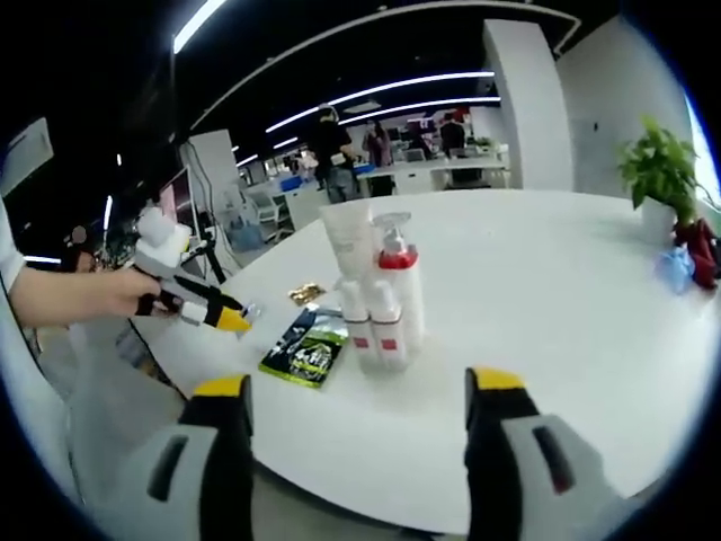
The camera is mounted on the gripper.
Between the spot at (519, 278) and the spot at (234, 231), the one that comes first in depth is the spot at (519, 278).
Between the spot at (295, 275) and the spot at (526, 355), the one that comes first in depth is the spot at (526, 355).
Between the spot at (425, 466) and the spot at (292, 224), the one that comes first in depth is the spot at (425, 466).
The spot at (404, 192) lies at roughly 234 cm from the camera.
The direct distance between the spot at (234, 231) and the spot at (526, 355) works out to 396 cm.
